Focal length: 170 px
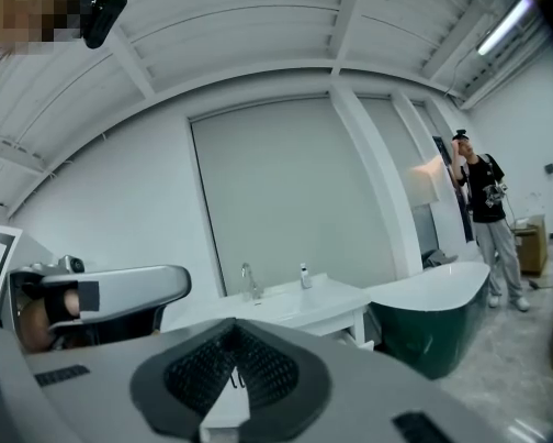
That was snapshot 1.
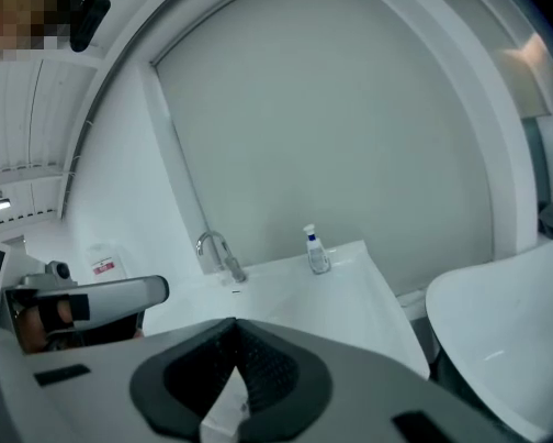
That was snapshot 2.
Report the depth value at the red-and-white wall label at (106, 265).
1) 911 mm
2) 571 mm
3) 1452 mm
1
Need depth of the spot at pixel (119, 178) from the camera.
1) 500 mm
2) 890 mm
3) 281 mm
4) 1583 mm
2
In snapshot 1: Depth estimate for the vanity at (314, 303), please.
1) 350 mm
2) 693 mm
2
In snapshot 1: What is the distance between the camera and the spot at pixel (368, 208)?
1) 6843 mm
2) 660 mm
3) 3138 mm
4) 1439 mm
4
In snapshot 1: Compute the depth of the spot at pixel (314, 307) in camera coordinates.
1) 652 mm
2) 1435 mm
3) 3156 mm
1
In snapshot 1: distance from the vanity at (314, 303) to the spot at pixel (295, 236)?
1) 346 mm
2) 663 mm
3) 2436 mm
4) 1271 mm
2
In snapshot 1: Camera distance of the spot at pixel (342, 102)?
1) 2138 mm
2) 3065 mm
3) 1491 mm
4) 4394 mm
3
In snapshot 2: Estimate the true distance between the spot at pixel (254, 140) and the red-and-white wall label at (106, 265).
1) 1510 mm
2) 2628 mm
1
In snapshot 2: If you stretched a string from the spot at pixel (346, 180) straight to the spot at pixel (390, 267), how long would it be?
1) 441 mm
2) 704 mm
1
